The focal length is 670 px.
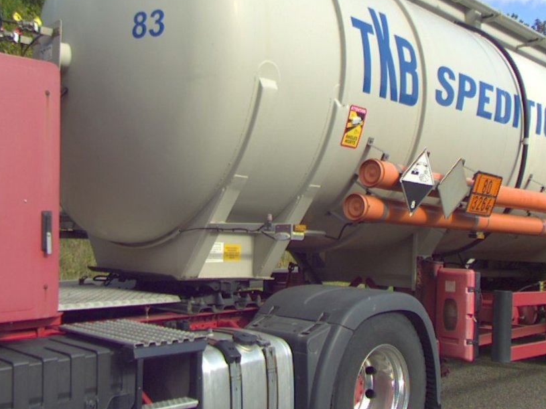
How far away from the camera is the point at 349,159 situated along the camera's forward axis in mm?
4323

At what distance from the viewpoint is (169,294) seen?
4552 millimetres

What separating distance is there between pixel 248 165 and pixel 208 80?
0.51 metres

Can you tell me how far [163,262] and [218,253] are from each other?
423 mm

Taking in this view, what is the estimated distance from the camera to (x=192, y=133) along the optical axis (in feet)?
11.6

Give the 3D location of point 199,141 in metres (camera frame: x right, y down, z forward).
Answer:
(-0.40, -0.32, 3.54)

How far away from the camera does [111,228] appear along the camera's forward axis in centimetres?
416

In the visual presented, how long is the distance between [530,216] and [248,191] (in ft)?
9.88

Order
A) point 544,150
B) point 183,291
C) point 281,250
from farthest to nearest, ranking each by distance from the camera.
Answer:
point 544,150 → point 281,250 → point 183,291

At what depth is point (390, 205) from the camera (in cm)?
430

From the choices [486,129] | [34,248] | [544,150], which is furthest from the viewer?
[544,150]

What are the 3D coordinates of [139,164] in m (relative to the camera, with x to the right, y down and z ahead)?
(-0.75, -0.22, 3.70)

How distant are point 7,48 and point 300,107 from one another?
1.67 meters

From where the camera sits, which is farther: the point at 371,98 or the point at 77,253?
the point at 371,98

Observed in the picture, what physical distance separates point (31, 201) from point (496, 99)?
406 cm

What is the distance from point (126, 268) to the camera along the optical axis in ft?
14.2

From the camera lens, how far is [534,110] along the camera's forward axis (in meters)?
6.04

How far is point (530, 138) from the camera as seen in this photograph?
5.90 metres

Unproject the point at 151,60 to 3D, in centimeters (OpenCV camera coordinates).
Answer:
(-66, -75, 357)

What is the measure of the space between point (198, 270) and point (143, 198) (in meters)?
0.54

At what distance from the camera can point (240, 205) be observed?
13.0ft

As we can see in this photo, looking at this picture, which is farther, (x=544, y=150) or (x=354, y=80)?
(x=544, y=150)

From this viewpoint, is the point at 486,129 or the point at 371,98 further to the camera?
the point at 486,129
